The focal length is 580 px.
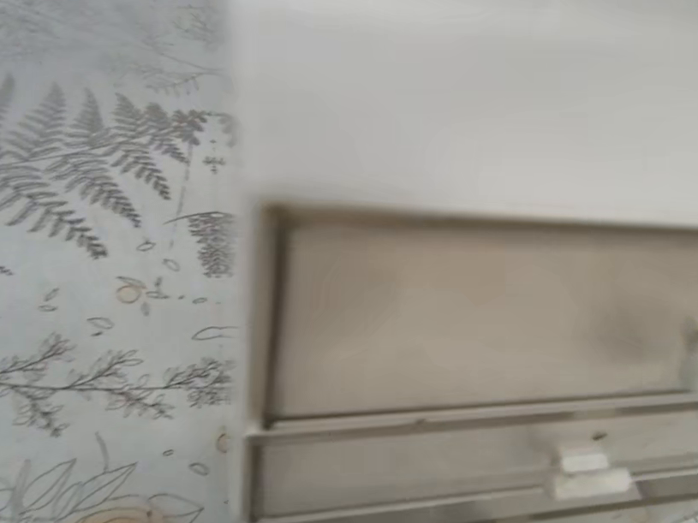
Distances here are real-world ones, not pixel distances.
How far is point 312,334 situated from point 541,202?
0.031 meters

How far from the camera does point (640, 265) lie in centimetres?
7.3

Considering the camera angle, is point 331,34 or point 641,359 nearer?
point 331,34

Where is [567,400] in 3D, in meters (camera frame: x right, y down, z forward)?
(0.040, 0.024, 0.100)

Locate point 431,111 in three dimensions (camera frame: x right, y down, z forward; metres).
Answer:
(0.010, -0.015, 0.068)

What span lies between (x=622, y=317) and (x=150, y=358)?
0.537ft

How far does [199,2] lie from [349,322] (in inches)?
11.90

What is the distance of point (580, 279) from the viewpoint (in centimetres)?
7.3

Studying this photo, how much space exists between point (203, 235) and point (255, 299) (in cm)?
18.0

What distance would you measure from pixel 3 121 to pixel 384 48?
23.3cm

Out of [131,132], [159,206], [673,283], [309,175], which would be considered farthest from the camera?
[131,132]

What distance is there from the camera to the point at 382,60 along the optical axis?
7.2 cm

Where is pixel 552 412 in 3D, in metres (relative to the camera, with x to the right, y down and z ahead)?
(0.038, 0.026, 0.101)

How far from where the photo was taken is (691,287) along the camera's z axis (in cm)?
7.8

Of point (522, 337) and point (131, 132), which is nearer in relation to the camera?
point (522, 337)

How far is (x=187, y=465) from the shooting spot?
181 mm

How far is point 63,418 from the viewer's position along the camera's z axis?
0.184 metres

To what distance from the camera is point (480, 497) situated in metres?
0.129

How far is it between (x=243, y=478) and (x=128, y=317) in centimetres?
12.4

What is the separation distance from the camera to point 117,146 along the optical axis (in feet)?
0.852

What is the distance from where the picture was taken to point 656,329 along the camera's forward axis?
0.282ft

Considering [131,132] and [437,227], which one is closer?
[437,227]

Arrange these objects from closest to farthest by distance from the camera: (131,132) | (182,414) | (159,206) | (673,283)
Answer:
(673,283)
(182,414)
(159,206)
(131,132)
